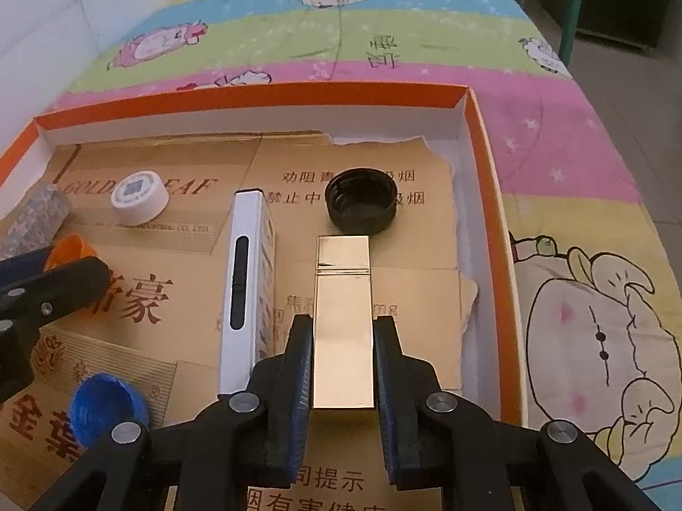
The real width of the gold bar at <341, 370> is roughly 1.8 centimetres.
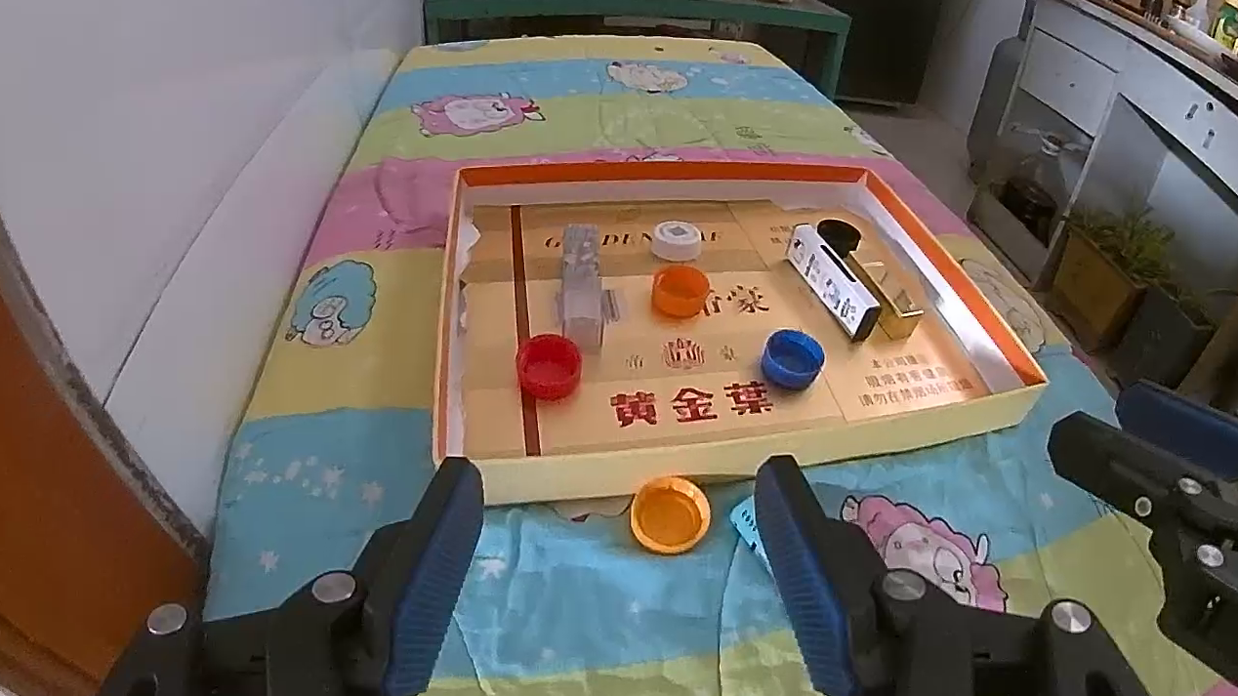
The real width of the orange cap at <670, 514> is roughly 3.1 centimetres.
